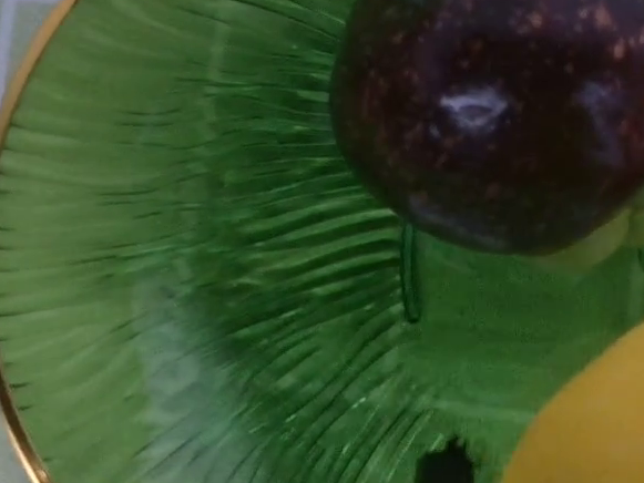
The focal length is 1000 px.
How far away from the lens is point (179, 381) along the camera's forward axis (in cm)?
22.1

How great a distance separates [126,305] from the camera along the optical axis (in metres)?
0.217

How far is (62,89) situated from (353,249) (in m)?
0.071

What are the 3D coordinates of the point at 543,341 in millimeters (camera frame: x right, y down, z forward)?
(48, 22, 216)

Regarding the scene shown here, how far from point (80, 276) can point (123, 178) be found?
2.2 cm

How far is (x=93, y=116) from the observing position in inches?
8.09

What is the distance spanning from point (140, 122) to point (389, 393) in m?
0.079

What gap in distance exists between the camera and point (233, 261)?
22.6 cm

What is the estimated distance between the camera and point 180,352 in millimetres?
222

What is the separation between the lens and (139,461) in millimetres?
215

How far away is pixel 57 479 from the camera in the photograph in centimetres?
20.6

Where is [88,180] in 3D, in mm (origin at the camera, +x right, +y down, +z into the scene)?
(-48, -12, 208)

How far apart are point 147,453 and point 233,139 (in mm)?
71

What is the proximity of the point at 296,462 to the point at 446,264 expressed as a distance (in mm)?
55

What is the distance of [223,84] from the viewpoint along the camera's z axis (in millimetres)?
220

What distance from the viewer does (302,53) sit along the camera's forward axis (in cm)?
22.4

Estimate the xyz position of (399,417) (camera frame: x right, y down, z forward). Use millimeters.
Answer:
(17, 39, 220)

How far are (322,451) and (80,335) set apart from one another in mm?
58
